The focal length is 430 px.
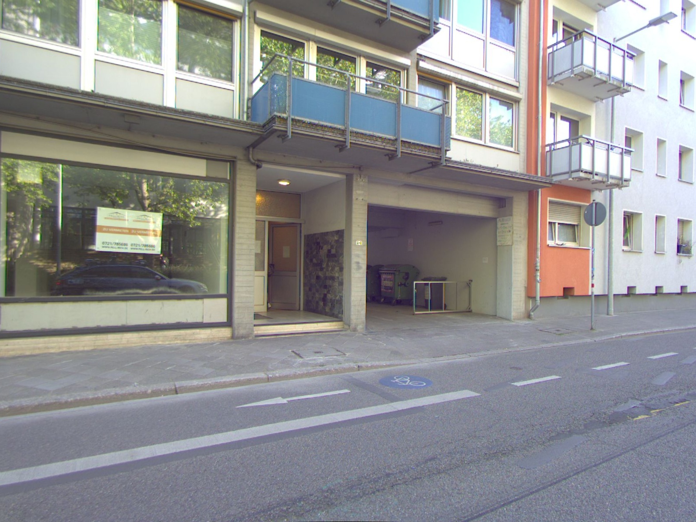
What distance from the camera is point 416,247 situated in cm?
1590

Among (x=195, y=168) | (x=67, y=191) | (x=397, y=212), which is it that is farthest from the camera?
(x=397, y=212)

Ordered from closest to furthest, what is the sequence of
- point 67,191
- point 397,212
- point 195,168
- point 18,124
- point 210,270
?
1. point 18,124
2. point 195,168
3. point 210,270
4. point 67,191
5. point 397,212

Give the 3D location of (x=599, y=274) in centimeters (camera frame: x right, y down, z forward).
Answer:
(825, 44, 1401)

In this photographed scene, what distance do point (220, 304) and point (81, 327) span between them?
2.26 metres

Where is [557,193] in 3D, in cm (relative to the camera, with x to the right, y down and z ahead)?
(628, -195, 1286)

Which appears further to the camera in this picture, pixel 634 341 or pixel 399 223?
pixel 399 223

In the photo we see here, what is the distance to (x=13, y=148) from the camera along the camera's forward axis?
653 cm

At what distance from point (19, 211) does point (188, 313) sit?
6327mm

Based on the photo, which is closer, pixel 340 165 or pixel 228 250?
pixel 228 250

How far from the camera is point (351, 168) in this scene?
372 inches

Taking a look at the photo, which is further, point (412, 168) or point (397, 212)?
point (397, 212)

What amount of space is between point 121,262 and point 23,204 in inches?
364

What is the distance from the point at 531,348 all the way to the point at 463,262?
5675 mm

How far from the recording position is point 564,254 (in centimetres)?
1306

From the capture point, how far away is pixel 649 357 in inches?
299

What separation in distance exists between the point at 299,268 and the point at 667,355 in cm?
819

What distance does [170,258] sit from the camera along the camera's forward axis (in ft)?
50.6

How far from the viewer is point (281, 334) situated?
336 inches

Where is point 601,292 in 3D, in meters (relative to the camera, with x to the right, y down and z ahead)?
(8.56, 1.01, 14.40)

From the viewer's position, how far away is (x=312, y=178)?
10.1 m

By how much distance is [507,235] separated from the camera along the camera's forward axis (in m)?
12.1

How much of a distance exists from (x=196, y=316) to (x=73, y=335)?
193cm
